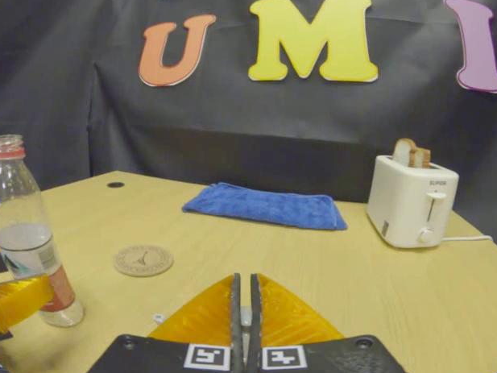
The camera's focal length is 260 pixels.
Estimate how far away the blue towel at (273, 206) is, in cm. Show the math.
True size ≈ 34.8 cm
Edges: (195, 197), (341, 215)
Size in pixels = √((341 − 195)² + (215 − 197)²) = 147 px
Depth = focal length × true size ÷ size in pixels = 260 × 34.8 ÷ 147 = 61.6 cm
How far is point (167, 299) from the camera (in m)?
0.260
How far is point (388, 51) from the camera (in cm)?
51.0
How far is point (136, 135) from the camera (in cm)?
89.3
